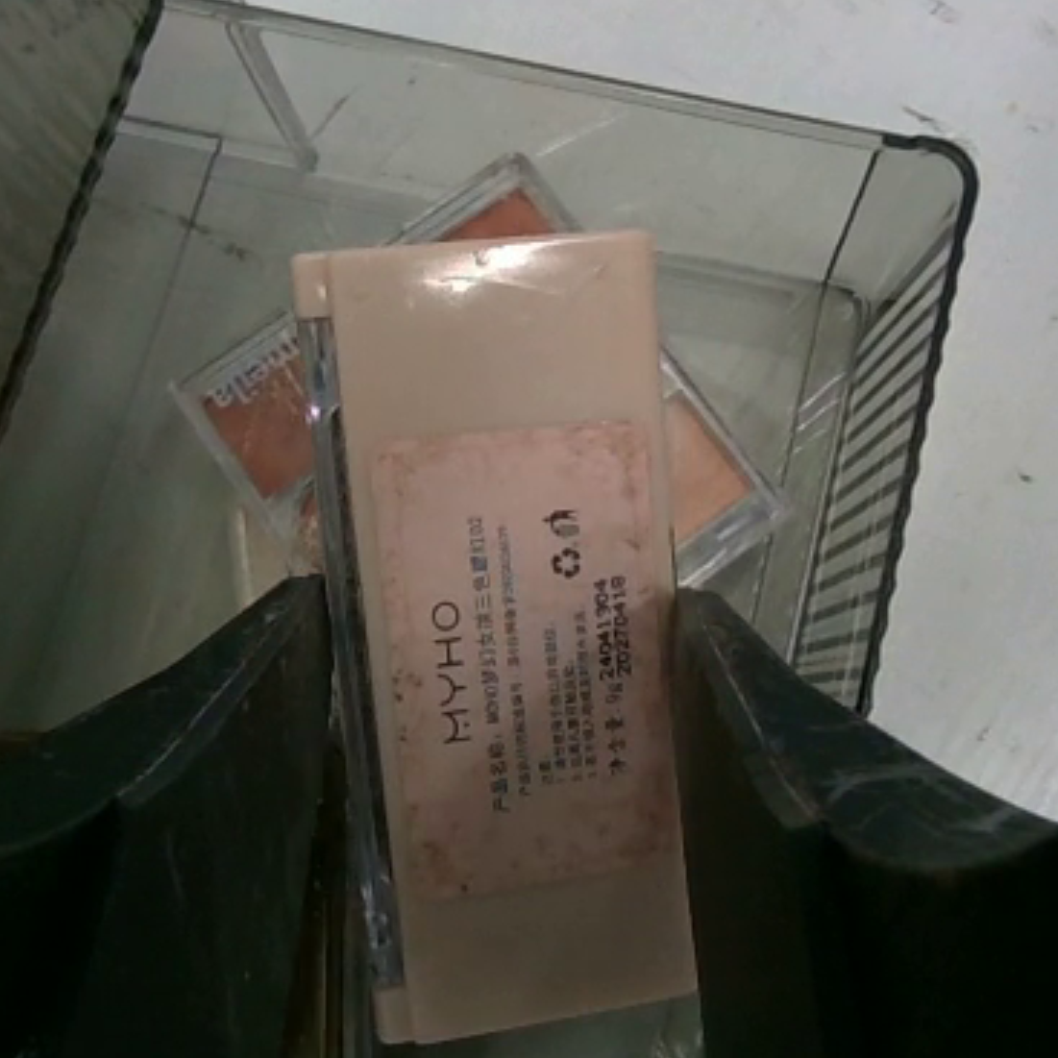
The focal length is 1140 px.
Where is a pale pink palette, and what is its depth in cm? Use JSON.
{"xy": [500, 361], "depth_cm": 13.7}
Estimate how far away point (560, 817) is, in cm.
14.6
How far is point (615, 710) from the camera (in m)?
0.15
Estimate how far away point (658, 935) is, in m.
0.15
